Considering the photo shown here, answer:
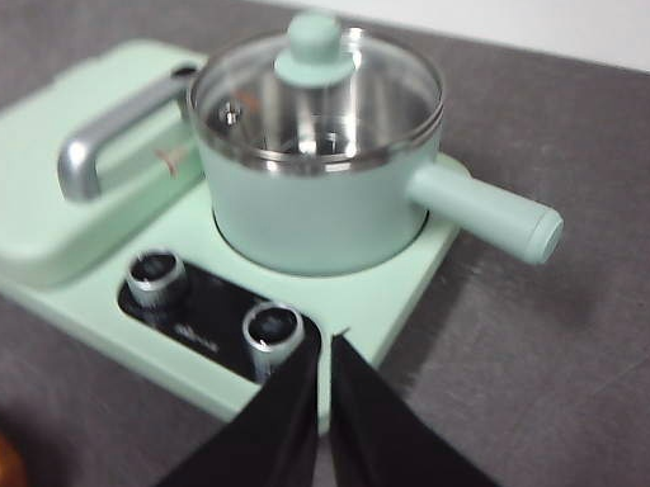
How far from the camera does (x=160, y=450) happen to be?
33.7cm

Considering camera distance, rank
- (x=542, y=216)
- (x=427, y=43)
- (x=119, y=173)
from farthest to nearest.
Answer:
1. (x=427, y=43)
2. (x=119, y=173)
3. (x=542, y=216)

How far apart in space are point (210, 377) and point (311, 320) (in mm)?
65

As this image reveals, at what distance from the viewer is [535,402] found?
353mm

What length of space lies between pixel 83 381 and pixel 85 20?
0.585 metres

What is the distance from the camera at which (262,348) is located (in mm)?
299

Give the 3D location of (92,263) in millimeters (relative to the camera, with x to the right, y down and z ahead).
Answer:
(-146, 12, 361)

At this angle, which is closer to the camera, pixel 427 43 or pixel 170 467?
pixel 170 467

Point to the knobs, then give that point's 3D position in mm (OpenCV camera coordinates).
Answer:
[273, 327], at (-27, 45, 307)

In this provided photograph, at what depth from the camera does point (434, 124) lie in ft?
1.060

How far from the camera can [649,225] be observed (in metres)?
0.458

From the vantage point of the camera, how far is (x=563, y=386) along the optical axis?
0.360 m

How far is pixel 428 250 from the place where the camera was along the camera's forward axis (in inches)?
14.57

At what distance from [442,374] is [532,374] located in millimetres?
56

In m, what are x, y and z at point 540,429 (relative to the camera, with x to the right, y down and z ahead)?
(0.125, 0.108, 0.341)

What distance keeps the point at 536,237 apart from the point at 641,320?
6.27 inches

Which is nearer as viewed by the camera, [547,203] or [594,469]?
[594,469]

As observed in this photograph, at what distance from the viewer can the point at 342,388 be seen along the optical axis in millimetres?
99
